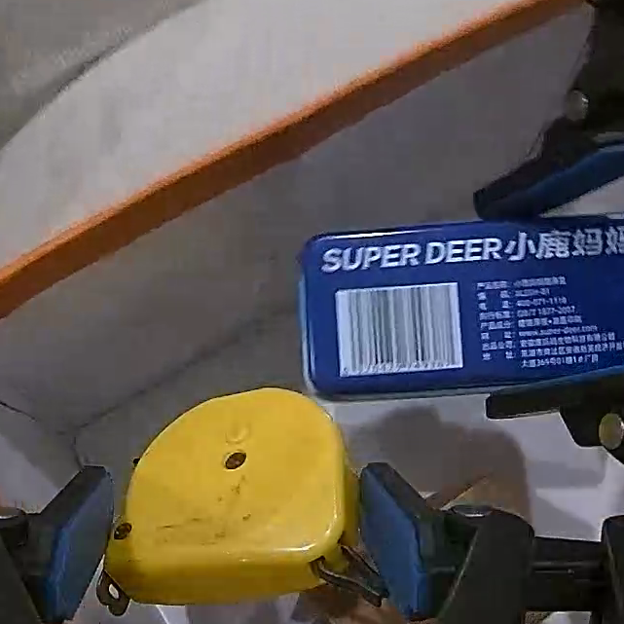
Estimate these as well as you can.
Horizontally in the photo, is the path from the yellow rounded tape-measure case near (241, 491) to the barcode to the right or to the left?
Right.
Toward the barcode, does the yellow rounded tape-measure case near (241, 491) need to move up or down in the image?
Up.
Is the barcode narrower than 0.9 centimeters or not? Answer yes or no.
No.
